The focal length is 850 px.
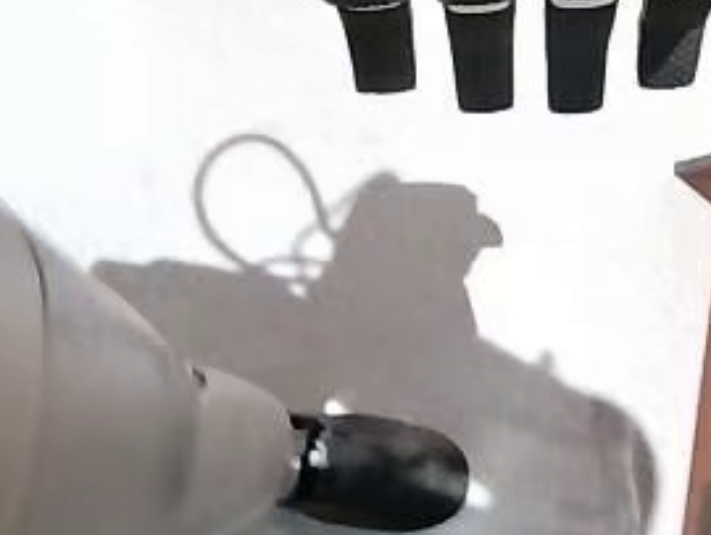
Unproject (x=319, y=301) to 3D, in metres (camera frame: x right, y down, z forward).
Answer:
(-0.021, 0.020, 0.555)

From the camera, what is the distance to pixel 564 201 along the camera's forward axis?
0.556 m

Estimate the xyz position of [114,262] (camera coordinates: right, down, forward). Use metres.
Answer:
(-0.143, -0.006, 0.566)

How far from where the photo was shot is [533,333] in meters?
0.543

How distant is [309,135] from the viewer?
0.574m

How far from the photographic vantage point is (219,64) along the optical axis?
586 millimetres

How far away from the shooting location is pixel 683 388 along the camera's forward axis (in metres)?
0.530

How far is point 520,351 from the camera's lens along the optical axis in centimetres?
54.2

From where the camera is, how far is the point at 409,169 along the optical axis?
566mm

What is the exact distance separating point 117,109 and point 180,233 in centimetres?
9.3

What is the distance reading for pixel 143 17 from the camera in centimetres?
59.4

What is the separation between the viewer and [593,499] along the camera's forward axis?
524 millimetres

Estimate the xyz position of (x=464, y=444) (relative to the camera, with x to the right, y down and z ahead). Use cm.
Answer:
(6.8, 10.7, 53.5)

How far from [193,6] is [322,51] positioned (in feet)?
0.299
